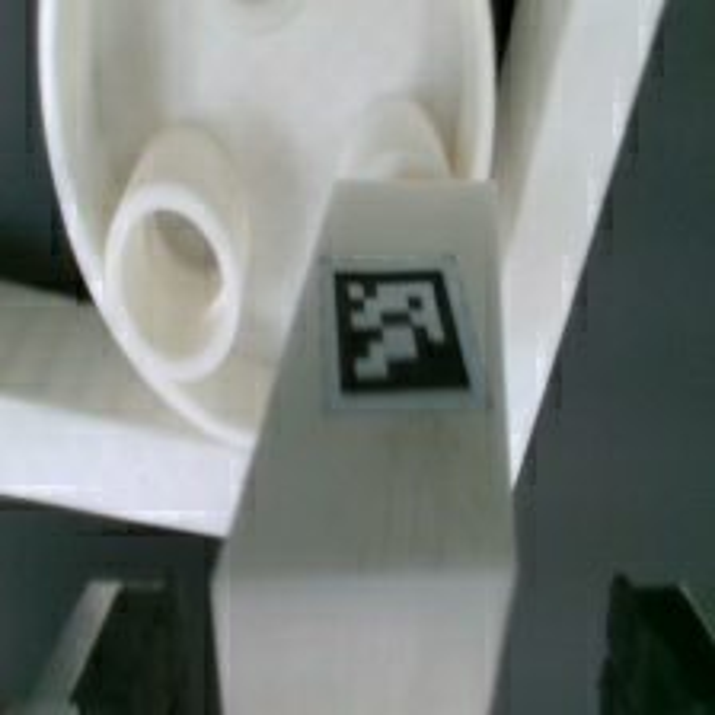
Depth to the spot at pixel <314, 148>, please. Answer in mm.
Roughly 142 mm.

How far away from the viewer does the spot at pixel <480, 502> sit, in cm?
Maybe 6.5 cm.

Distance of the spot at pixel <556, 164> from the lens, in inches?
Around 4.8 in.

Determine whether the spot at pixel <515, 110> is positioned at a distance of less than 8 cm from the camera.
nope

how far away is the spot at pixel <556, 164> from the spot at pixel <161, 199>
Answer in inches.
Roughly 3.7 in.

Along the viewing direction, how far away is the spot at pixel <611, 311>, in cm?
Depth: 17.3 cm.

